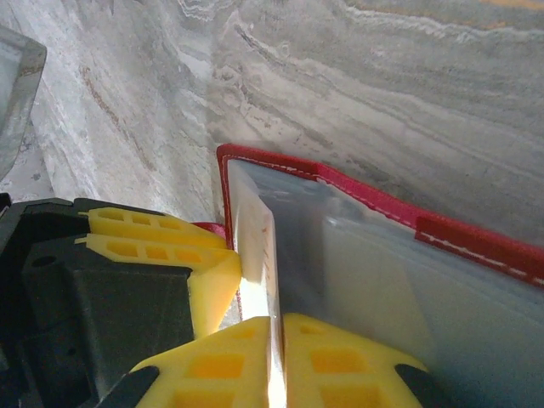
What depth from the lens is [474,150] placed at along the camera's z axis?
72mm

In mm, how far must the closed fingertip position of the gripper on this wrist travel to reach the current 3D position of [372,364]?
35

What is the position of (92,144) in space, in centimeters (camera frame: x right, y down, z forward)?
(-16.0, -5.4, 29.2)

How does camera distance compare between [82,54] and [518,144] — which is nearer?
[518,144]

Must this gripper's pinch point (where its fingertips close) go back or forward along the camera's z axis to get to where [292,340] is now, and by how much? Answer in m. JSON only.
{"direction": "back", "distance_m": 0.020}

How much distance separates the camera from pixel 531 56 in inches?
2.37

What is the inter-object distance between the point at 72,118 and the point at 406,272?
0.34m

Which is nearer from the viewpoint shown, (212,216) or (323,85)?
(323,85)

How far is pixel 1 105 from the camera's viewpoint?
88mm

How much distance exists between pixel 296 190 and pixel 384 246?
0.120 ft

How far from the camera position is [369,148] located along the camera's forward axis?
0.297ft

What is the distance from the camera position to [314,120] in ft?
0.33

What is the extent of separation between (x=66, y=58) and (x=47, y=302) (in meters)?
0.25

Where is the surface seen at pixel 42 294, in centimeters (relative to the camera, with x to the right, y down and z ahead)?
(-6.7, 2.6, 9.6)

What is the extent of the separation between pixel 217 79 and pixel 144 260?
7.4 centimetres

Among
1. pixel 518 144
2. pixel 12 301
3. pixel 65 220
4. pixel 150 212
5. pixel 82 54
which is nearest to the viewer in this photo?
pixel 518 144

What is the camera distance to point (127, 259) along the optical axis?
0.11 meters

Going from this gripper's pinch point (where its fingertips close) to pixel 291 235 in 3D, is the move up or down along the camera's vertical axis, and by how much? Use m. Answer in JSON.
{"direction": "up", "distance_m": 0.025}

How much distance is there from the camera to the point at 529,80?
6.1 cm

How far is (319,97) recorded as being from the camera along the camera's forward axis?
98 mm

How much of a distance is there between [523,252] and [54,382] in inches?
5.26

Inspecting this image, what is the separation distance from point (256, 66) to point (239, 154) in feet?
0.11

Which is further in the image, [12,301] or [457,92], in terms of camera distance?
[12,301]

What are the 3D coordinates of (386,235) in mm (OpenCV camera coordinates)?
(29, 8, 84)

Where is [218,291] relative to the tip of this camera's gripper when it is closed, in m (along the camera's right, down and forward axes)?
(-0.022, -0.002, 0.033)

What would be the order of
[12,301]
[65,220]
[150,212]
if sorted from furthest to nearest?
[150,212] → [65,220] → [12,301]

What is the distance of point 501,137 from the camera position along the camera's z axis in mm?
67
